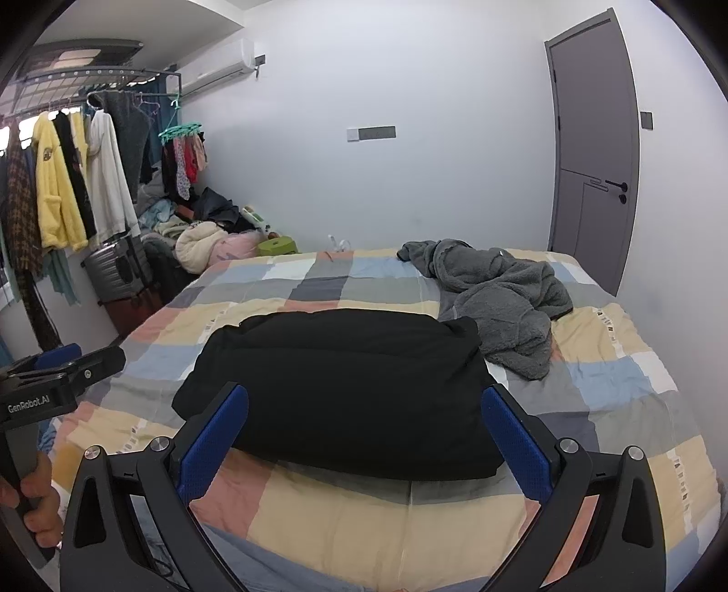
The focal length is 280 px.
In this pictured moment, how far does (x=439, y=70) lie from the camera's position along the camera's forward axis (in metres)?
1.308

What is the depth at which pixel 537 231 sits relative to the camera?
1777 millimetres

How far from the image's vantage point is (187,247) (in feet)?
5.445

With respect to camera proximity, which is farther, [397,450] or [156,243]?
[156,243]

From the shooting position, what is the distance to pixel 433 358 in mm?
420

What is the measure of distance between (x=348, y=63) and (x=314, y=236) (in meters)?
1.337

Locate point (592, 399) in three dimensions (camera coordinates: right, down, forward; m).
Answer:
(0.479, 0.197, 0.404)

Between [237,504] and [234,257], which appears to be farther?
[234,257]

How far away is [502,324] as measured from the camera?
1.803ft

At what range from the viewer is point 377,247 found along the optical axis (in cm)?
204.6

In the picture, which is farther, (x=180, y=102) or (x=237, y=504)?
(x=180, y=102)

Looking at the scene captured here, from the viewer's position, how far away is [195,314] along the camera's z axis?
0.848 m

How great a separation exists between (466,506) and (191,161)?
211.7 cm

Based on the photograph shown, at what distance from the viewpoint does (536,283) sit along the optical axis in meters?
0.632

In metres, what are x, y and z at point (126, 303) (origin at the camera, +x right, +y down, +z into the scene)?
(-1.623, 0.000, 1.420)

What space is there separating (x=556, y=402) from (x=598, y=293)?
0.558m

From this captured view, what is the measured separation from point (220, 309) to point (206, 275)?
407mm

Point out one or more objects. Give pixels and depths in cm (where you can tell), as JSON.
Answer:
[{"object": "grey door", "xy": [592, 150]}, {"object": "crumpled grey fleece", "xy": [496, 296], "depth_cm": 60.6}]
